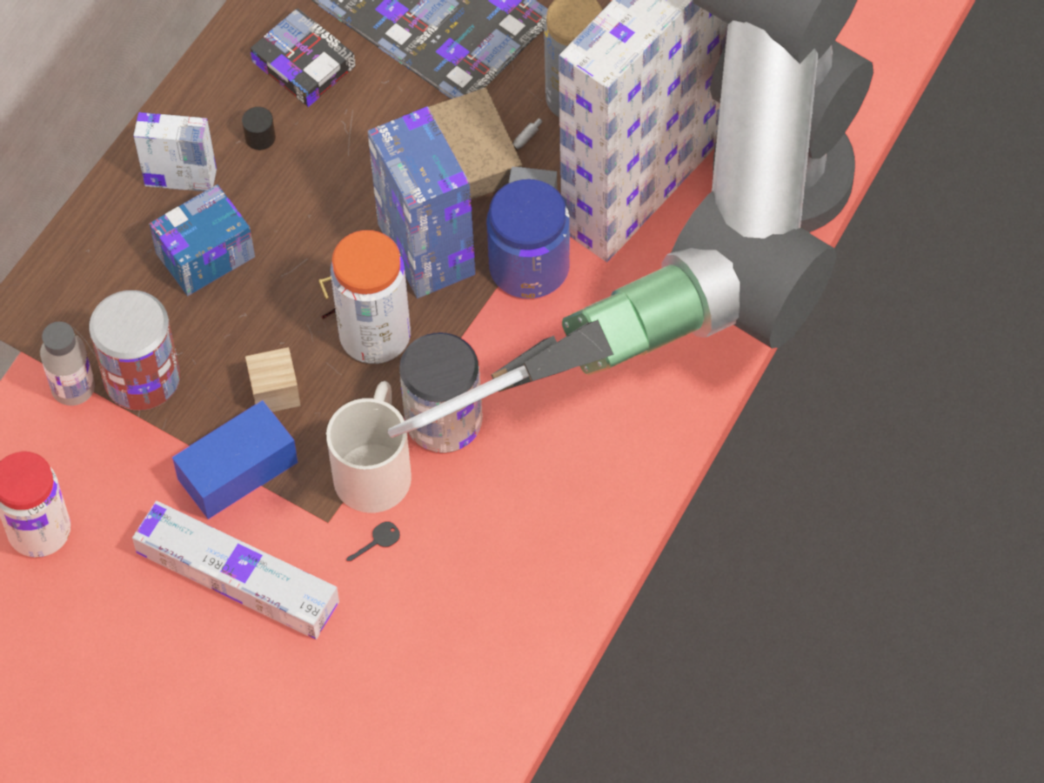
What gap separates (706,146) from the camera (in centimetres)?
330.2

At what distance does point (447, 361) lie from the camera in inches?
121.64

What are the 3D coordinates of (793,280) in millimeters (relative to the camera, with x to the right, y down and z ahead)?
(241, -99, 2953)

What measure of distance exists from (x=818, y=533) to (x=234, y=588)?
1.273 meters

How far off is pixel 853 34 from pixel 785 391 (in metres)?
0.954

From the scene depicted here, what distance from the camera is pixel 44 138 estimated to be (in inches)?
155.26

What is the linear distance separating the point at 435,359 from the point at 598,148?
0.815 ft

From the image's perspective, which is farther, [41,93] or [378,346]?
[41,93]

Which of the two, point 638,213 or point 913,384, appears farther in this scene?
point 913,384

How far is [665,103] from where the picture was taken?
3.138 m

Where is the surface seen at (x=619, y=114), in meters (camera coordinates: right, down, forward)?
(0.090, -0.255, 3.057)

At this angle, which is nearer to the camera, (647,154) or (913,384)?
(647,154)

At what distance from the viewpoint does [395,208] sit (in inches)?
124.67

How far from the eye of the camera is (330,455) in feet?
10.136

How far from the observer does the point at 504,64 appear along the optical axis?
337.6 centimetres

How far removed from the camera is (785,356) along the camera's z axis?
4296 mm

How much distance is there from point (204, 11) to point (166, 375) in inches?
45.97

